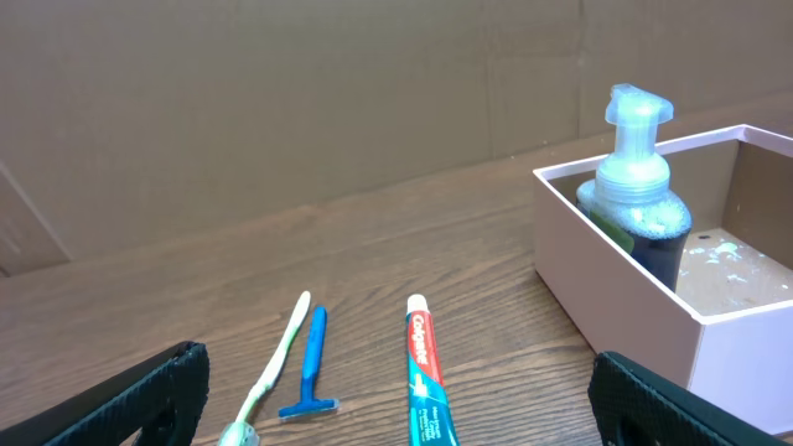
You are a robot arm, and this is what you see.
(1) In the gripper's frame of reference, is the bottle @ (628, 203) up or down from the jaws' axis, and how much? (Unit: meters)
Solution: down 0.028 m
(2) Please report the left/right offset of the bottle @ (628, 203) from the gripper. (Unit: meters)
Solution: right 0.147 m
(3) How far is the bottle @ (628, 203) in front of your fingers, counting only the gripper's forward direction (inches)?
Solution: about 6.4 in
